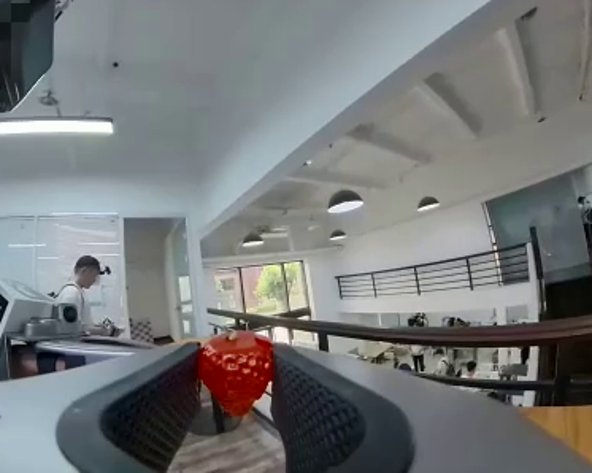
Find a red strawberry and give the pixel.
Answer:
[234,372]

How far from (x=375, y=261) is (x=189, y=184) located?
478.0cm

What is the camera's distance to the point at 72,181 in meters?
1.85

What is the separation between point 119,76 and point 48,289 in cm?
220.7

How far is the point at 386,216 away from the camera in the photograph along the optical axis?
5.67 m

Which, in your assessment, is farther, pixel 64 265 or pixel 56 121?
pixel 64 265

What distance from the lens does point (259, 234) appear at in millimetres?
4825

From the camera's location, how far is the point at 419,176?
5.08 metres

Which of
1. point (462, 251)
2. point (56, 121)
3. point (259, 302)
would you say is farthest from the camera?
point (259, 302)

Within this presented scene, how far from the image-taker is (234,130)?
1.94 m

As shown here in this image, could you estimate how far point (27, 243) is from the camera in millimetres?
1459

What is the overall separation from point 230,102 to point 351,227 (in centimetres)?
491.7

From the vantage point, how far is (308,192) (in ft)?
16.70

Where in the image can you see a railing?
(480, 334)

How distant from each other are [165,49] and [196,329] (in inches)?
110.98

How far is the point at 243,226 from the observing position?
5081mm

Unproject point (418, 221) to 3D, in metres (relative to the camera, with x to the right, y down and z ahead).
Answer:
(2.701, -0.320, 5.227)

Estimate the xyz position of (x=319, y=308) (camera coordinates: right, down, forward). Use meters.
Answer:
(0.659, 1.887, 6.274)

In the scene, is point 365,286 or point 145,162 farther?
point 365,286
